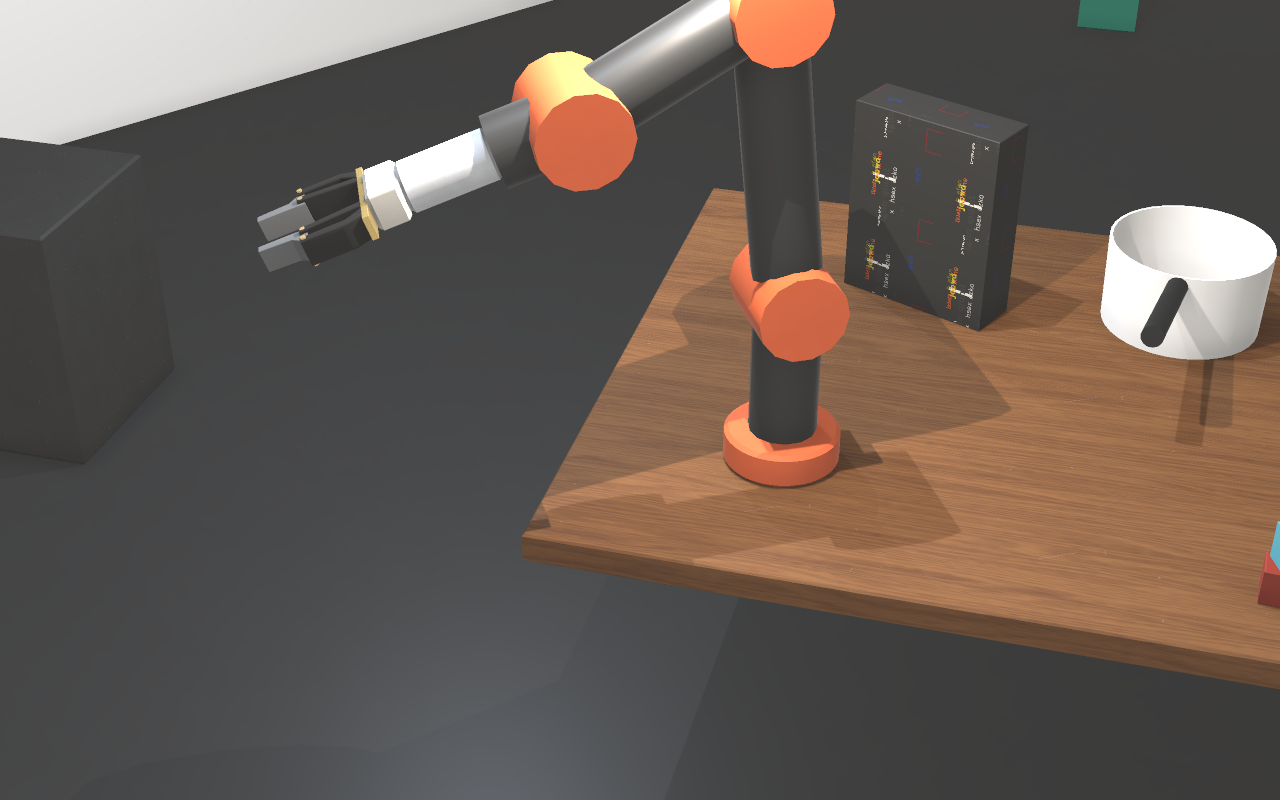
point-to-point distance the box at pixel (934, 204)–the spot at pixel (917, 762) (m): 0.8
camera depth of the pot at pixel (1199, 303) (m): 1.9
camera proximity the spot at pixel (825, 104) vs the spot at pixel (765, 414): spot at pixel (765, 414)
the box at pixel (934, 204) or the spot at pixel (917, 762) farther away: spot at pixel (917, 762)
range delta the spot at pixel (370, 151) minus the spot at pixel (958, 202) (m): 1.9
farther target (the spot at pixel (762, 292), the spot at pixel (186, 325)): spot at pixel (186, 325)
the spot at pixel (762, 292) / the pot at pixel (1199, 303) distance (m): 0.5
